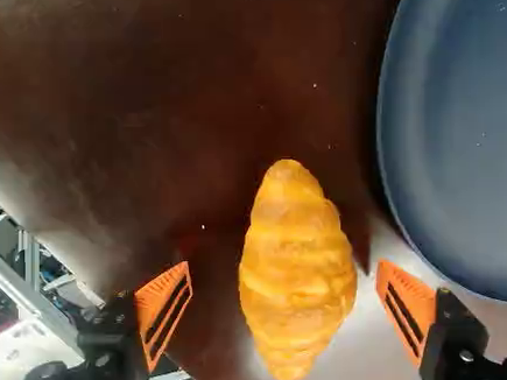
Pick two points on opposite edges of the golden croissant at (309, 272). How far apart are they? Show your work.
True size ≈ 6.4 cm
Edge pixels: (239, 272), (354, 272)
Size in the image = 354 - 239 = 115 px
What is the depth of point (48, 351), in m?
0.436
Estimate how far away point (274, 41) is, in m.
0.144
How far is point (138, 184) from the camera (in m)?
0.163
